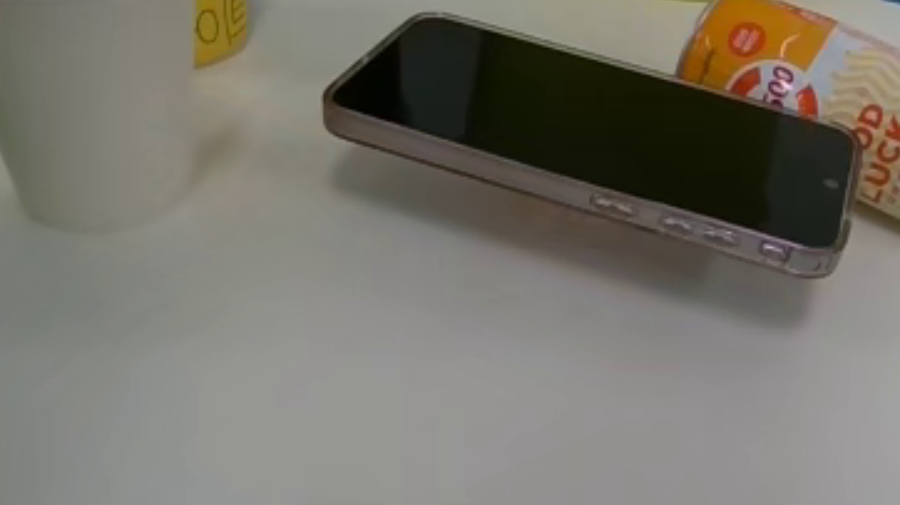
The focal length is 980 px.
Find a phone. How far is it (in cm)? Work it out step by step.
Pixel: (781, 190)
Endpoints: (353, 66), (847, 210)
Size in pixels = √((847 - 353)² + (210 - 66)²) = 515 px
True size ≈ 15.9 cm
Depth = focal length × true size / size in pixels = 980 × 15.9 / 515 = 30.3 cm
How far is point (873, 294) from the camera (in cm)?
32.1
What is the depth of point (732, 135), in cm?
31.3
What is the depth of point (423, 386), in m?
0.263
